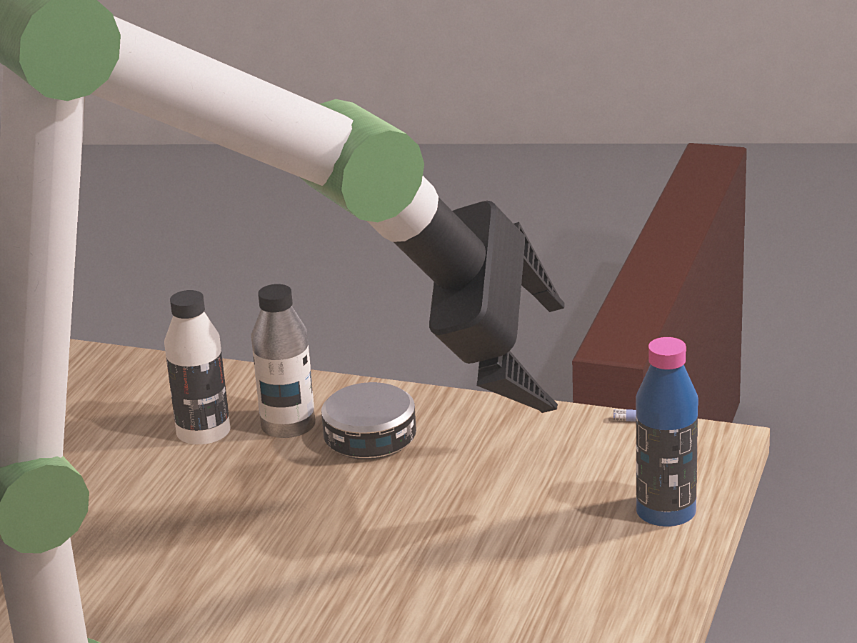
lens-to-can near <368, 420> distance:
1.77 metres
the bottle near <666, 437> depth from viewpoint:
1.62 metres
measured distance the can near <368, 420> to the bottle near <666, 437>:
0.29 metres
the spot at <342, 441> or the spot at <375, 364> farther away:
The spot at <375, 364>
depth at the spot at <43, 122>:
1.27 metres
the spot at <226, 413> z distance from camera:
1.82 metres
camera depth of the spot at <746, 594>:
3.10 metres
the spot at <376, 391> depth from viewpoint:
1.81 metres
